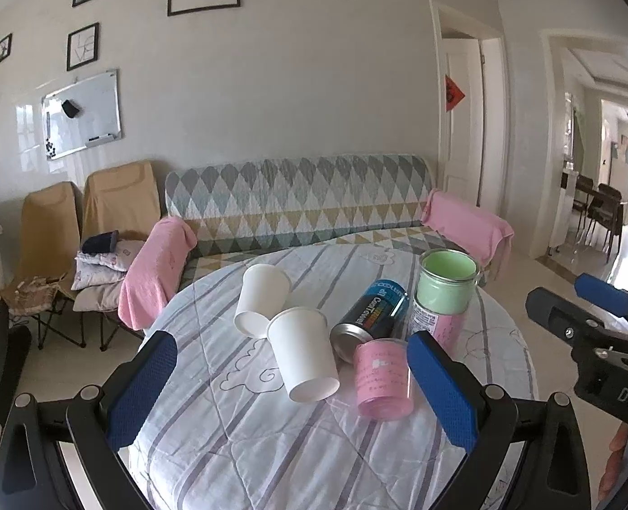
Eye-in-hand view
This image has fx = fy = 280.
Tell me: the spot at pixel x=483, y=140 or the spot at pixel x=354, y=24, which is nearer the camera? Answer in a sentence. Answer: It's the spot at pixel x=354, y=24.
Taking 4 feet as the threshold, is the spot at pixel x=497, y=299 beyond it from the camera? Answer: Yes.
I need to know: is the spot at pixel x=229, y=229 nearer the camera than the spot at pixel x=318, y=402 is? Answer: No.
Please report the distance between the lens and the spot at pixel x=265, y=15. Give it in feet. Answer in a sentence. Answer: That's 3.7 feet.
So how far away from us is the spot at pixel x=299, y=191 in this picture, in feet? Tell me briefly. Answer: Roughly 4.7 feet from the viewpoint.
How far is it from the spot at pixel x=318, y=402 over to the spot at pixel x=497, y=299, in feet? Tell me briefly. Answer: About 5.9 feet, straight-line.
